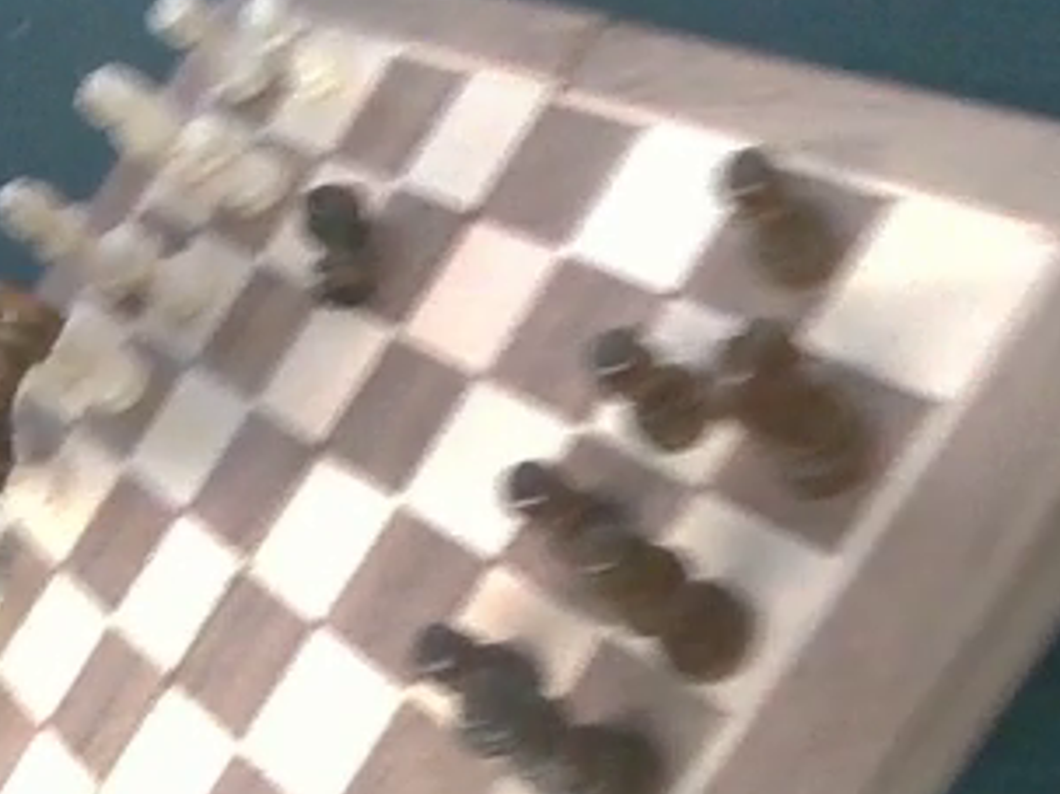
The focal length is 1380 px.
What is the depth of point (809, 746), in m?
0.216
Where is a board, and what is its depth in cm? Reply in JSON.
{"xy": [190, 722], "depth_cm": 29.9}
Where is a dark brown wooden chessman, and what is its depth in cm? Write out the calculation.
Pixel: (781, 400)
Edges: (761, 439), (825, 385)
Size in pixels = sqrt((825 - 761)**2 + (439 - 385)**2) = 84 px
Real size ~ 1.3 cm
Depth = focal length * real size / size in pixels = 1380 * 1.3 / 84 = 21.4 cm
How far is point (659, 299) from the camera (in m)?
0.263
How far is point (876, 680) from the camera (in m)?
0.213
